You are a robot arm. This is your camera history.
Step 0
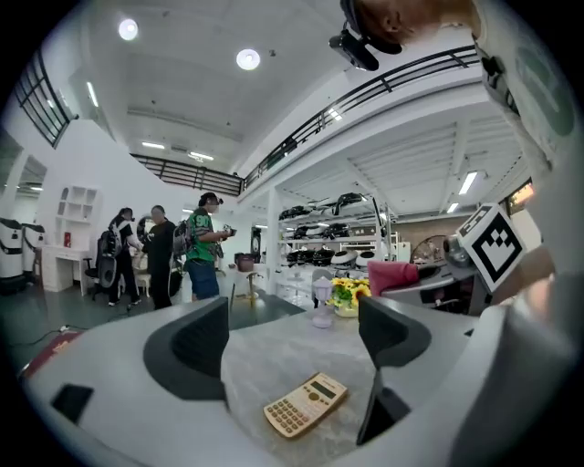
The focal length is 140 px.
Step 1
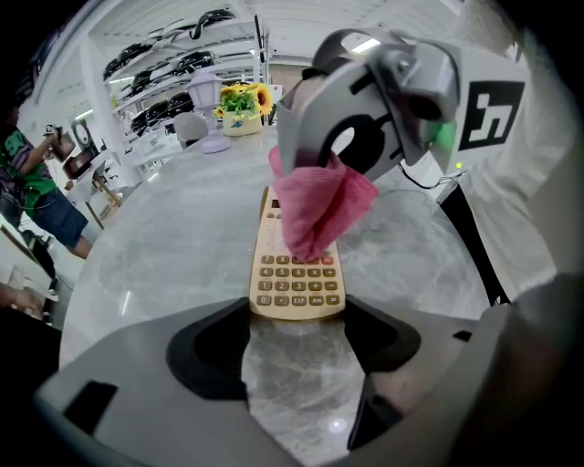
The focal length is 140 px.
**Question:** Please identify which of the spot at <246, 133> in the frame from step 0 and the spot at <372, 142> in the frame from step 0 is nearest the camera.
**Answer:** spot at <372, 142> in the frame from step 0

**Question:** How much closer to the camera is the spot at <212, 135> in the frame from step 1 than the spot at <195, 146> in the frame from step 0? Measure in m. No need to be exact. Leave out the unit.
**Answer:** 4.6

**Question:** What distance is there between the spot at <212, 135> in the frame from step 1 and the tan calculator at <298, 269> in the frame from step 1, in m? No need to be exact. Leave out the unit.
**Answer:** 0.4

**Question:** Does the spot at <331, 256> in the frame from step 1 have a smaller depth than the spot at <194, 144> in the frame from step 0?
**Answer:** yes

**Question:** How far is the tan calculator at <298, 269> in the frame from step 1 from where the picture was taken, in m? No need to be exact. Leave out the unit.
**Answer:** 0.1

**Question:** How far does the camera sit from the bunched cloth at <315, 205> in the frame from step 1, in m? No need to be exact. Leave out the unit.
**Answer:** 0.1

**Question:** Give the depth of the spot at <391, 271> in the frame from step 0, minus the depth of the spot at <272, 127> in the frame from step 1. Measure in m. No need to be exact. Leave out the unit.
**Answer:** -0.3

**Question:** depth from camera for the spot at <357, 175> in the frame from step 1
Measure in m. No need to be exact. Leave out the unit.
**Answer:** 0.1

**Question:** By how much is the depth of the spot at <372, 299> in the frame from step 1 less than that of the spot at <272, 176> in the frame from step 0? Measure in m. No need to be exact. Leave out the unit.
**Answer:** 2.8

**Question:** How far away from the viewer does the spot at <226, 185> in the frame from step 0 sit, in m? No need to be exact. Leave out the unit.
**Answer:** 4.5

